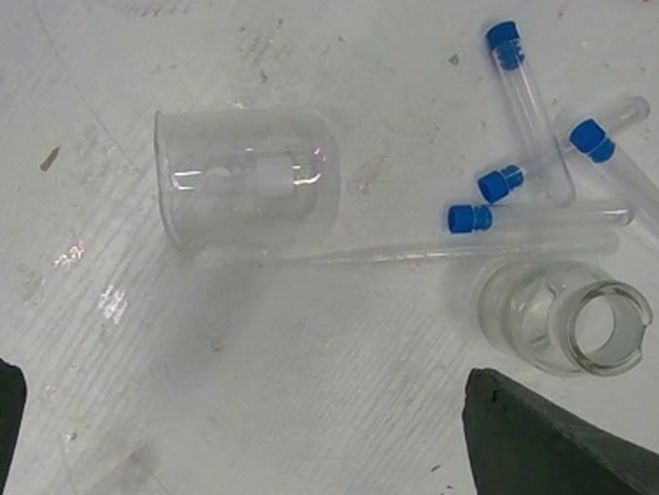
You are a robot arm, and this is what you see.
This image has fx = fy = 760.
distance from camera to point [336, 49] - 344 millimetres
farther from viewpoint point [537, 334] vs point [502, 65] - Point [502, 65]
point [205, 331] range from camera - 337 millimetres
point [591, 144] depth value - 337 millimetres
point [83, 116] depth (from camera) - 329 millimetres
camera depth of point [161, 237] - 334 millimetres
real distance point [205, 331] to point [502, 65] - 177 millimetres
